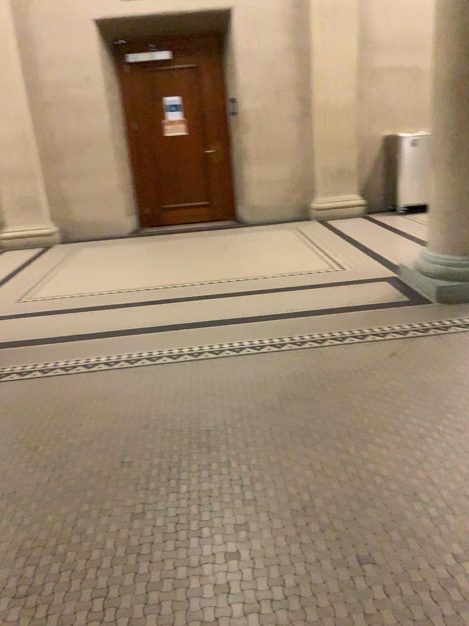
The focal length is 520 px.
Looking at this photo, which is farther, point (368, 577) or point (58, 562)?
point (58, 562)

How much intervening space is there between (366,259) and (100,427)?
314cm

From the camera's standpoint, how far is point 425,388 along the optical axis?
2477 mm

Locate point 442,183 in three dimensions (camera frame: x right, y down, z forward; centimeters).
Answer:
(139, -82, 347)

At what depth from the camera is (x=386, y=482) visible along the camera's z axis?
186 centimetres

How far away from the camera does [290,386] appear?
8.57 ft

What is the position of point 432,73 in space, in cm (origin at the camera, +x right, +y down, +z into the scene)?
(130, -152, 341)

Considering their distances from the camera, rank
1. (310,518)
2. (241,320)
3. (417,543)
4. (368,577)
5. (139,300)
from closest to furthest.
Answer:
(368,577) < (417,543) < (310,518) < (241,320) < (139,300)

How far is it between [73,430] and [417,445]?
1496 millimetres

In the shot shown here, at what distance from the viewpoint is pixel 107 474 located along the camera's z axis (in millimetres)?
2039

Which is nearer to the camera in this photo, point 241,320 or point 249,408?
point 249,408

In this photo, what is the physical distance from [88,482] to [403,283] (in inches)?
111

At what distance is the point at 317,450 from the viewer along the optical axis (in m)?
2.08

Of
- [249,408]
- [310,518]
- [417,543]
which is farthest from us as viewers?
[249,408]

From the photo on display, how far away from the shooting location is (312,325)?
11.1 feet

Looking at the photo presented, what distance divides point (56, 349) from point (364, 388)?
76.8 inches

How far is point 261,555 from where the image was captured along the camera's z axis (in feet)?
5.22

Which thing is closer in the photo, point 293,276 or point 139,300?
point 139,300

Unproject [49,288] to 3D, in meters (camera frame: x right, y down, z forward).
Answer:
(-1.66, -0.16, 4.67)

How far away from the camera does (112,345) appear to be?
3.34 metres

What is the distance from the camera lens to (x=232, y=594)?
4.83 ft

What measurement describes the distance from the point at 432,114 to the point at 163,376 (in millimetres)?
2448

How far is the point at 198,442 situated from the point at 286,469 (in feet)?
1.37
